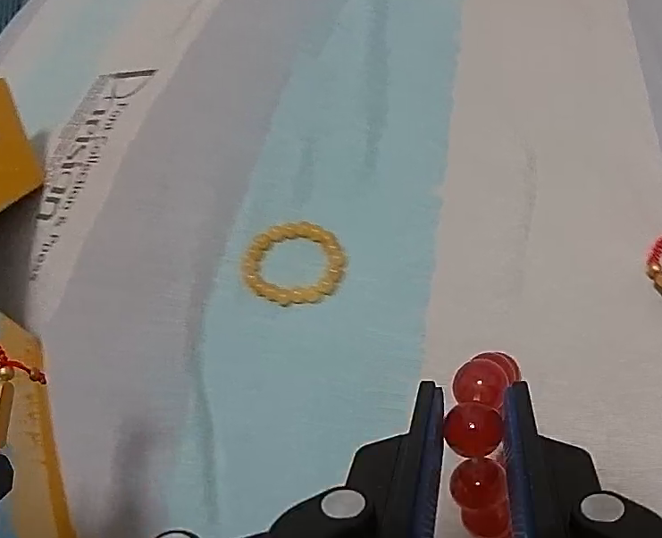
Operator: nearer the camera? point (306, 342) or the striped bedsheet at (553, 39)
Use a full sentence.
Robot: Between point (306, 342) and the striped bedsheet at (553, 39), the one closer to the camera is point (306, 342).
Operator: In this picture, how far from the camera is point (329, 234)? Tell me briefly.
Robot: Along the camera's viewing axis, point (329, 234) is 35.7 cm out.
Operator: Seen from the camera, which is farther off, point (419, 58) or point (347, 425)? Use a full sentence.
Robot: Of point (419, 58) and point (347, 425), the one with the larger depth is point (419, 58).
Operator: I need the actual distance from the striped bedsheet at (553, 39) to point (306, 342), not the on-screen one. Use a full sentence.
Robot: The straight-line distance between the striped bedsheet at (553, 39) and point (306, 342) is 31.1 cm.
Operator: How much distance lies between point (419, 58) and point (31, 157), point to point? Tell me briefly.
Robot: The estimated distance from point (31, 157) to point (419, 58) is 39.1 cm.
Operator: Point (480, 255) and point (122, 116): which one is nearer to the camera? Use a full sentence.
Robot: Checking point (480, 255) against point (122, 116), the one with less depth is point (480, 255).
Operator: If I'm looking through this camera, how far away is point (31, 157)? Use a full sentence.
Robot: In this image, the depth of point (31, 157) is roughly 49.5 cm.
